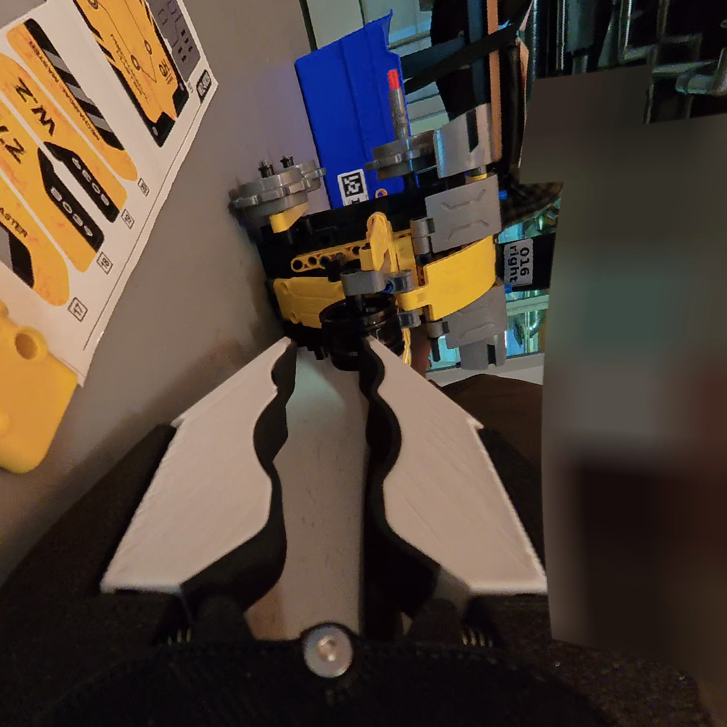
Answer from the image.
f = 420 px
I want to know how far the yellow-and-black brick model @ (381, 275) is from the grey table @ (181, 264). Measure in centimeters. about 7.6 cm
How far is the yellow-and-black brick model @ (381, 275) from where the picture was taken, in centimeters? about 17.2 cm
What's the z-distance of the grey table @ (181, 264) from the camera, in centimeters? about 14.8 cm
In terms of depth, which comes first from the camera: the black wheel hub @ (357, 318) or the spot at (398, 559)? the spot at (398, 559)
